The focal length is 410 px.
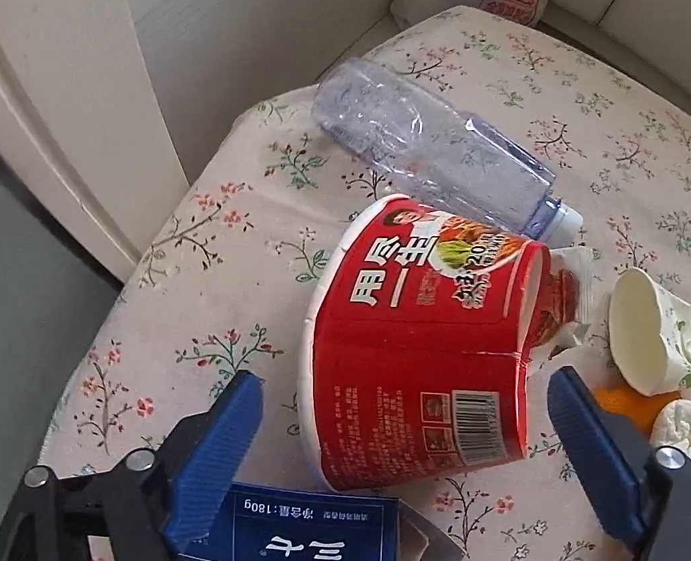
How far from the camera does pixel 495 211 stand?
0.719ft

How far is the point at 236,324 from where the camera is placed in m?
0.217

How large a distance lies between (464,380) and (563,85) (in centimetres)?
33.8

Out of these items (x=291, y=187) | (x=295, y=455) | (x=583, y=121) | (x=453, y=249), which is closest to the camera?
(x=453, y=249)

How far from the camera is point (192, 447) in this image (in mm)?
80

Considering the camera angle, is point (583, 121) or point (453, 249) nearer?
point (453, 249)

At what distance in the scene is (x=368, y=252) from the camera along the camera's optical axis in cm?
13.0

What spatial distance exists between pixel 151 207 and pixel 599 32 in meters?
0.958

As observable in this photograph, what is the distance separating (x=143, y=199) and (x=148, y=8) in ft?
0.578

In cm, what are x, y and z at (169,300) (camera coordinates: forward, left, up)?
(21.5, 9.9, -1.2)

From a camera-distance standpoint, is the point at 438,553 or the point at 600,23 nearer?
the point at 438,553

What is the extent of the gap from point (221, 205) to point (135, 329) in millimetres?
88

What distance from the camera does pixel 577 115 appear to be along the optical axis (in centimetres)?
30.0

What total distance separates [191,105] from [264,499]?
0.378 m

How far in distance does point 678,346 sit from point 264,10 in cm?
49.8

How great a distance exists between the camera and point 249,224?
237mm

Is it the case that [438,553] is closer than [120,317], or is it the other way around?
[438,553]

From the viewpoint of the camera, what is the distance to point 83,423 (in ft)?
0.607

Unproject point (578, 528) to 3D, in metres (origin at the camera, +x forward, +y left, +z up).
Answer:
(0.186, -0.134, -0.154)

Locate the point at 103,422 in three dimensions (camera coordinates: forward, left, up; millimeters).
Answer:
(188, 135, -77)

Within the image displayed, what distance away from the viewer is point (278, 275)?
0.229 meters

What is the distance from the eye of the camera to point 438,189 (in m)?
0.238

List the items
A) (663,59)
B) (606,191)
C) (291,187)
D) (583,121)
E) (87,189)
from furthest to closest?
(663,59) → (583,121) → (606,191) → (291,187) → (87,189)
